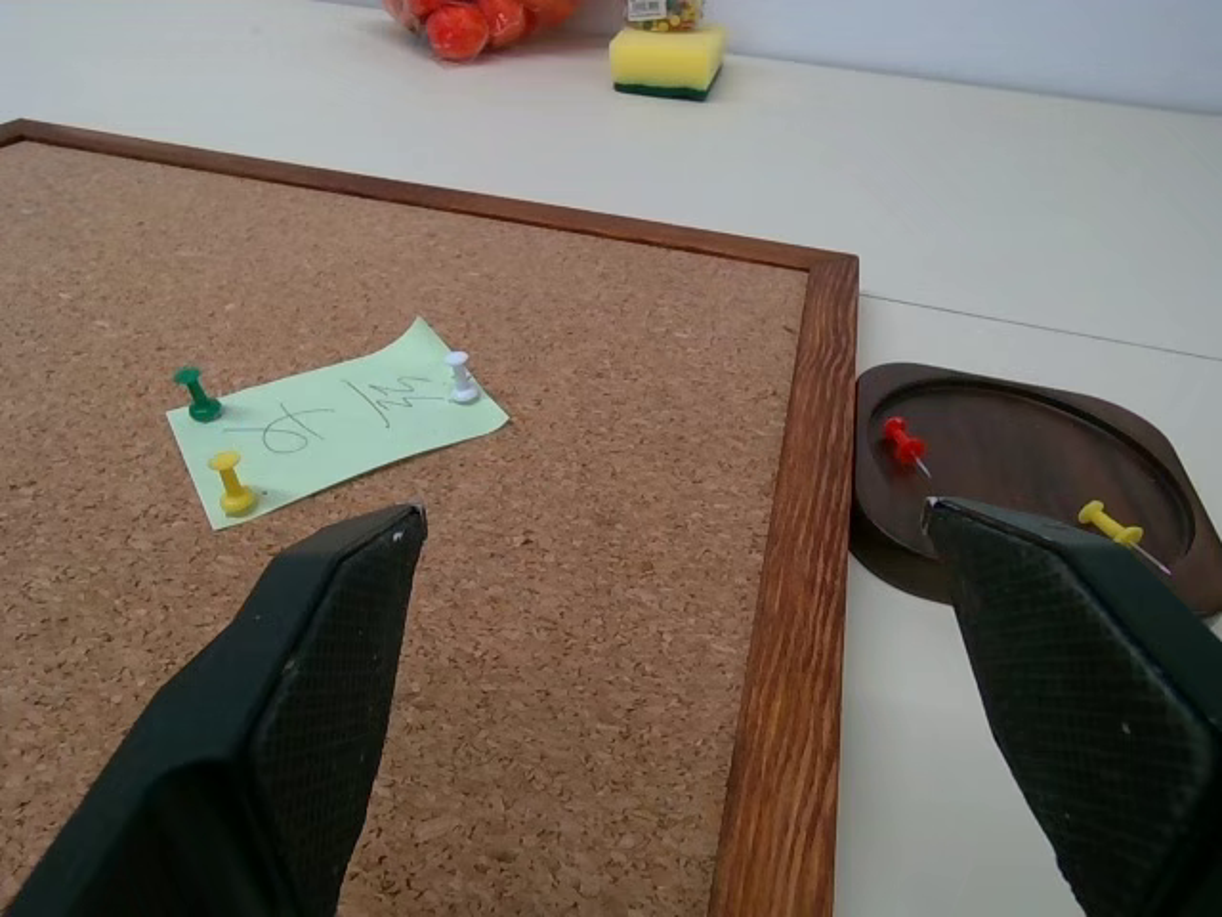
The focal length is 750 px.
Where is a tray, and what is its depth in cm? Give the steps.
Location: (1146, 478)
Edges: (853, 479), (1198, 497)
Size in the image = √((1198 - 853)² + (497 - 479)²) = 345 px
Physical size ≈ 9.0 cm
Depth = focal length · physical size / size in the image = 750 · 9.0 / 345 = 19.6 cm
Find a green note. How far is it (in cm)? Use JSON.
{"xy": [335, 423], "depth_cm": 19.6}
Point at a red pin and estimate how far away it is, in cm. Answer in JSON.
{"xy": [902, 442], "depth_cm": 19.9}
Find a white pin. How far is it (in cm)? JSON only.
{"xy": [457, 373], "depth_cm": 20.2}
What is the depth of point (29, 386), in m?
0.20
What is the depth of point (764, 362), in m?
0.23
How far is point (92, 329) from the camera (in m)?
0.23
